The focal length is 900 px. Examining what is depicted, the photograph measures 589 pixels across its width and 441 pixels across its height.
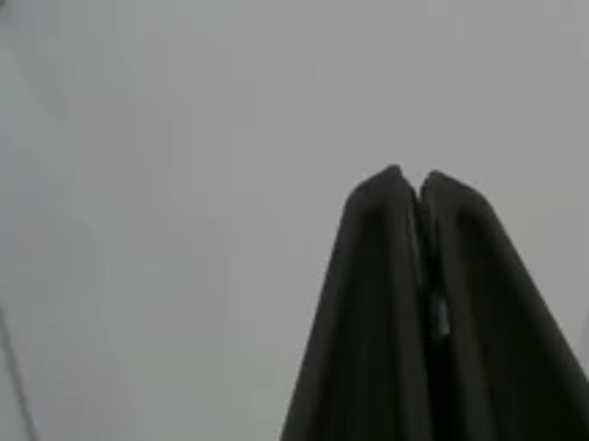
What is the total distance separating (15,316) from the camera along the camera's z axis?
0.60 meters

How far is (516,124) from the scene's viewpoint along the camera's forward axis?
18.82 inches

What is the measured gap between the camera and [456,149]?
0.49m

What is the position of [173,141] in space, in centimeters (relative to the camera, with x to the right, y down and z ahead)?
(-6.7, -4.4, 50.9)

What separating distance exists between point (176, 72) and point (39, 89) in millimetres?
78

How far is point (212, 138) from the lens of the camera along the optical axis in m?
0.51

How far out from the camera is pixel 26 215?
0.55 metres

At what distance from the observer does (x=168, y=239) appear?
55.3cm

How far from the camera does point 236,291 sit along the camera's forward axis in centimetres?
57.2

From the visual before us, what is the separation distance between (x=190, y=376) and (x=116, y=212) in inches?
5.61

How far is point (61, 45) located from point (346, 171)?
0.17m

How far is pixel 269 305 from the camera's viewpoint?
575mm

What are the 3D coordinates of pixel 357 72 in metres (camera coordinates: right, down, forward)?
(0.034, -0.078, 0.472)

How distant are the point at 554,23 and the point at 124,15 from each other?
21.9 cm

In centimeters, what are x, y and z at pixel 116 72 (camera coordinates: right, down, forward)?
(-9.5, -7.9, 48.6)

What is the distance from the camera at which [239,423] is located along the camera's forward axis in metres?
0.65

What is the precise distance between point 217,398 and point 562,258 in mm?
261

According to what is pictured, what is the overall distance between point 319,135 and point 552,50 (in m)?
0.13
